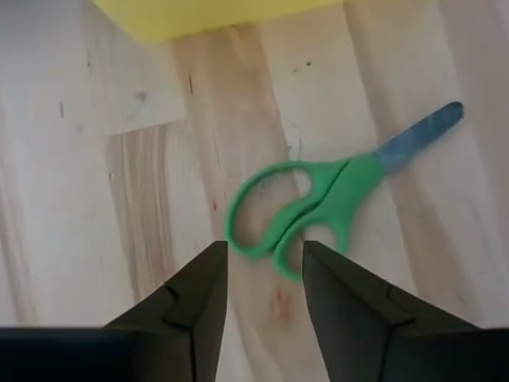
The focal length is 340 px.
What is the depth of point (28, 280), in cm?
16.6
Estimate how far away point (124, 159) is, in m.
0.17
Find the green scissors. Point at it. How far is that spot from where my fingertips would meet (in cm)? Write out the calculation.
Where the fingertips would meet: at (268, 254), depth ~ 11.0 cm
Green scissors: at (345, 179), depth ~ 16.5 cm
Ahead = object depth - fingertip depth = 16.5 - 11.0 = 5.5 cm
Right of the fingertips ~ 4.2 cm
Down from the fingertips ~ -2.6 cm
Straight-line distance = sqrt(ahead**2 + right**2 + down**2) = sqrt(5.5**2 + 4.2**2 + (-2.6)**2) = 7.4 cm
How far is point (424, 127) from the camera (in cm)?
16.9
